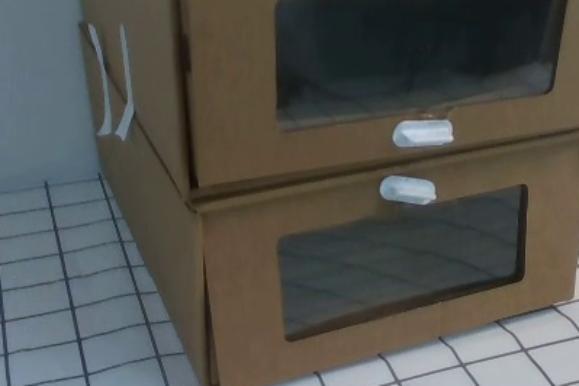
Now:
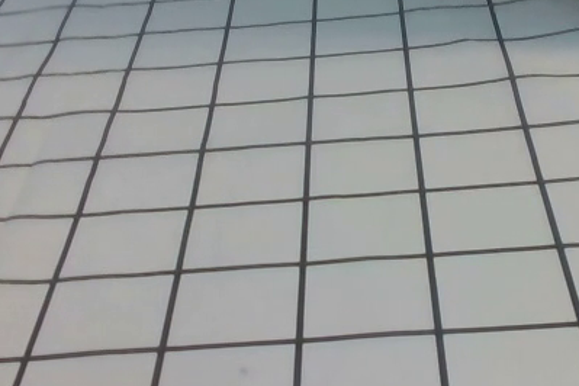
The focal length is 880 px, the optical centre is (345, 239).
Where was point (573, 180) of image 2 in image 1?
out of view
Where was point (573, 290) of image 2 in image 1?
out of view
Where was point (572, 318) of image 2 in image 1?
out of view
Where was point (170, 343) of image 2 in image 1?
out of view
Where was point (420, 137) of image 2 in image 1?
out of view
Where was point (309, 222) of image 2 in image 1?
out of view
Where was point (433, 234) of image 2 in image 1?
out of view
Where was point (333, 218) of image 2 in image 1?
out of view
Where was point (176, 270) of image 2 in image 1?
out of view
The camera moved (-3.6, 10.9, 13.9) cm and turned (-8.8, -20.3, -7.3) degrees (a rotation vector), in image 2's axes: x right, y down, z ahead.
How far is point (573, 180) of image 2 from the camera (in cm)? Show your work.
In image 1: out of view, so can't triangulate
Estimated depth ≈ 34.3 cm
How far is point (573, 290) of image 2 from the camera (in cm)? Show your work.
In image 1: out of view, so can't triangulate
Estimated depth ≈ 29.9 cm
